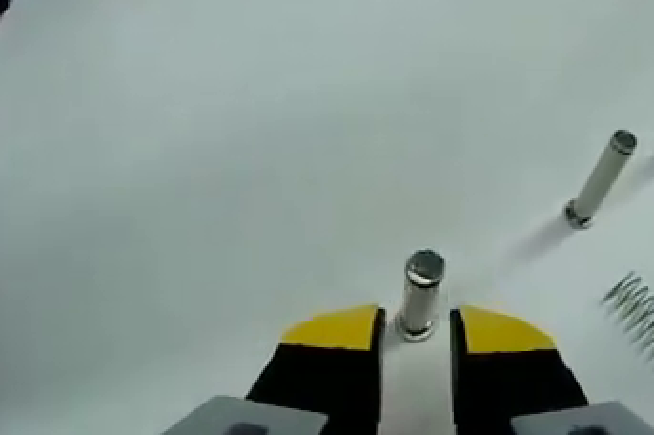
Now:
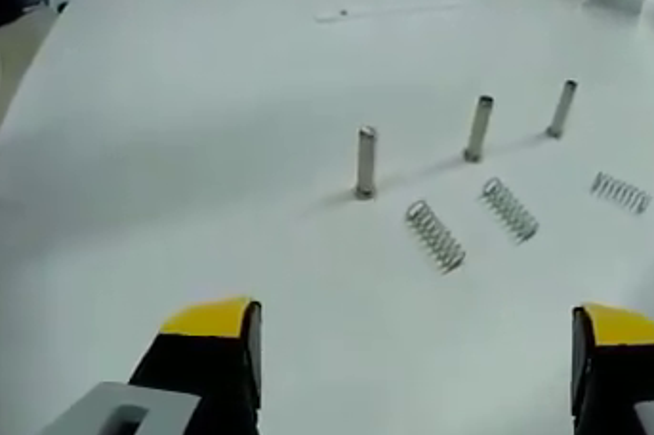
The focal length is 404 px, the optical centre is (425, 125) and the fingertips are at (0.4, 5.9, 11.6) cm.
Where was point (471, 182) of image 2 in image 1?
[586, 269]
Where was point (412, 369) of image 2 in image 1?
out of view
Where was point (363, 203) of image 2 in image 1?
[416, 345]
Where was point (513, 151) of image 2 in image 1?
[631, 196]
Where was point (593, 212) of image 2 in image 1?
out of view
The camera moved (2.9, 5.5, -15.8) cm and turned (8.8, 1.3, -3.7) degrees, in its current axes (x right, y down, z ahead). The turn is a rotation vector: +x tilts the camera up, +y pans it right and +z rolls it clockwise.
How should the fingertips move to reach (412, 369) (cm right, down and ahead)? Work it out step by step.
Match in image 1: out of view, so can't triangulate
Depth by eye: about 19.0 cm
Right of the camera: about -0.7 cm
Down from the camera: about 13.2 cm
From the fingertips = (right, down, depth) - fingertips = (-0.7, 13.2, 19.0) - (0.4, 5.9, 11.6) = (-1.1, 7.3, 7.4) cm
Between the fingers? no
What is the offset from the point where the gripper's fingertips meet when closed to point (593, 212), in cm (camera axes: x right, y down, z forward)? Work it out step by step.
Match in image 1: out of view, so can't triangulate
Depth by eye: about 30.4 cm
Right of the camera: about 13.8 cm
Down from the camera: about 7.1 cm
From the fingertips = (right, down, depth) - fingertips = (13.8, 7.1, 30.4) - (0.4, 5.9, 11.6) = (13.4, 1.2, 18.8) cm
Between the fingers? no
